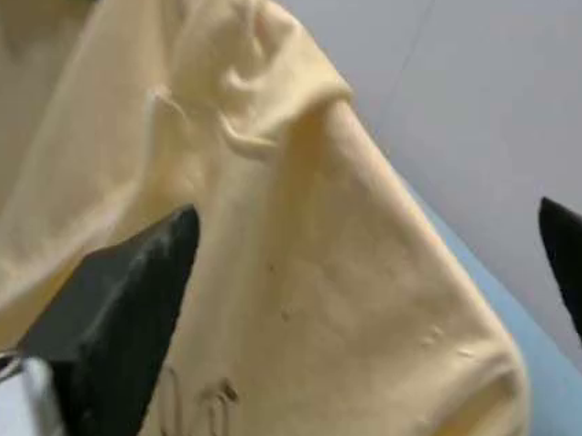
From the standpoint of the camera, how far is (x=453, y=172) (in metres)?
0.70

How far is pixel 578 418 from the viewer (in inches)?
20.61

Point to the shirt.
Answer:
(240, 265)

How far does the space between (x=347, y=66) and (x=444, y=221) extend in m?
0.27

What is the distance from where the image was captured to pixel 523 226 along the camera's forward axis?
25.40 inches

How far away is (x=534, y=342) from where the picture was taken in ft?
1.89

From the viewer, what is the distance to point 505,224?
0.66 m

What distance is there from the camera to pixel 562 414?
0.53 m

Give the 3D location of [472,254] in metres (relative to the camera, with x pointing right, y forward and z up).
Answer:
(0.287, 0.678, -0.043)

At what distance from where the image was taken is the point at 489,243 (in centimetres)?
68.2

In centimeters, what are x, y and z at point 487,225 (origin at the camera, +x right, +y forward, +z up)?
(31.2, 68.0, -0.9)

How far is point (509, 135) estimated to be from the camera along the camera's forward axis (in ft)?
2.11

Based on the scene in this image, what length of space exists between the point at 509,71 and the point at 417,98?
14.8 centimetres

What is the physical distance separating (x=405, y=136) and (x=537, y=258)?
25.6 cm
